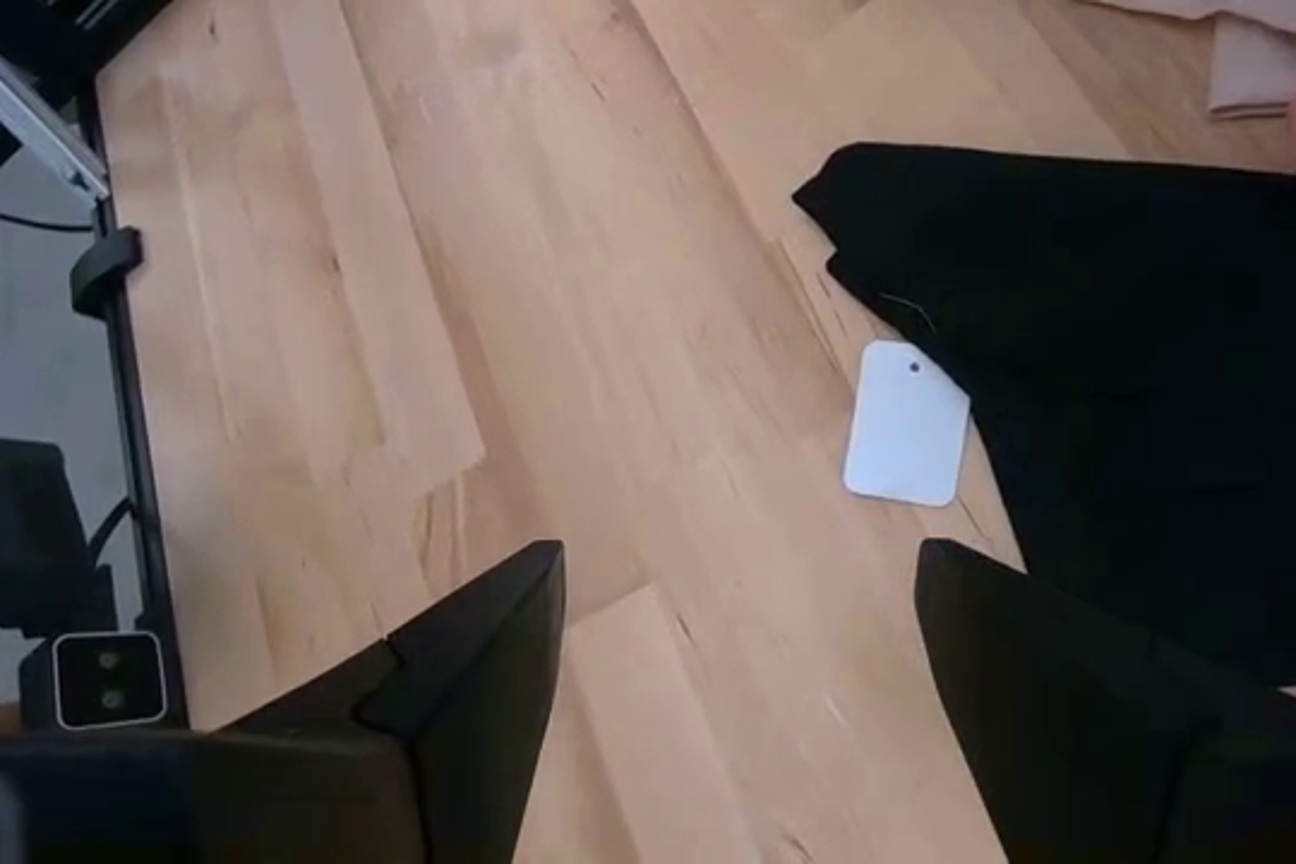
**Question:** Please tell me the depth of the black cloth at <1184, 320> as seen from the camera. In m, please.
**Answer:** From where the picture was taken, the black cloth at <1184, 320> is about 0.225 m away.

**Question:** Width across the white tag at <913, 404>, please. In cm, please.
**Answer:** To grasp the white tag at <913, 404>, the gripper must open about 3.5 cm.

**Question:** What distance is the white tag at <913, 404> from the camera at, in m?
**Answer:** Along the camera's viewing axis, the white tag at <913, 404> is 0.255 m out.

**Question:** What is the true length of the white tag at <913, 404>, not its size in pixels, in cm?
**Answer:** A ruler laid along the white tag at <913, 404> would read about 5.0 cm.

